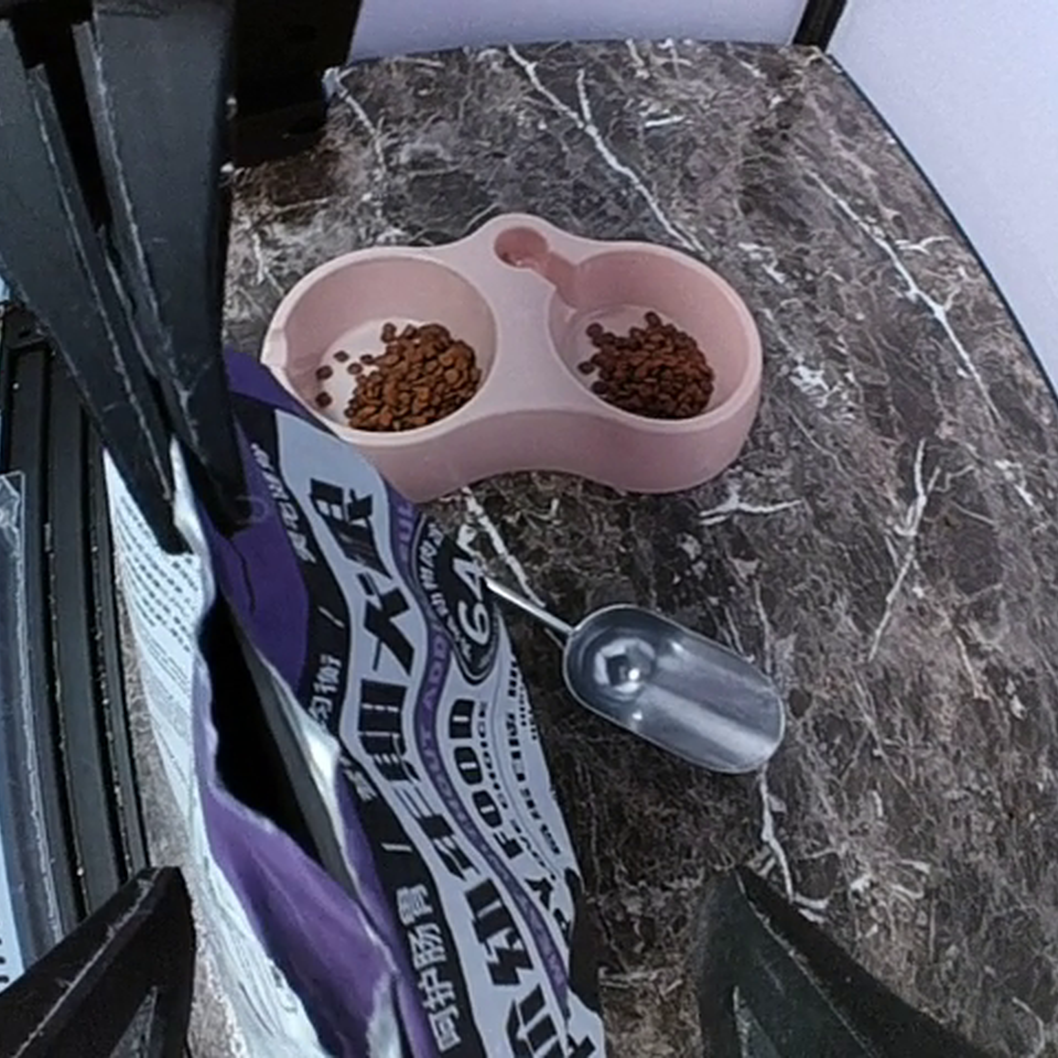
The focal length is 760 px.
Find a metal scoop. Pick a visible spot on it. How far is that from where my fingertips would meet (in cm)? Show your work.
Where the fingertips would meet: at (445, 914), depth: about 9.4 cm
Metal scoop: at (671, 684), depth: about 34.4 cm
Forward = object depth - fingertip depth = 34.4 - 9.4 = 25.0 cm
Right of the fingertips: about 10.9 cm
Down from the fingertips: about 2.1 cm
Straight-line distance = sqrt(forward^2 + right^2 + down^2) = sqrt(25.0^2 + 10.9^2 + 2.1^2) = 27.4 cm
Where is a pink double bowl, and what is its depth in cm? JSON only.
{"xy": [519, 292], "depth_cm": 42.2}
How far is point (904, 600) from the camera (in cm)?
41.0
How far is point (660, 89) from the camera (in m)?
0.572
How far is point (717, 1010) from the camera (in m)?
0.086
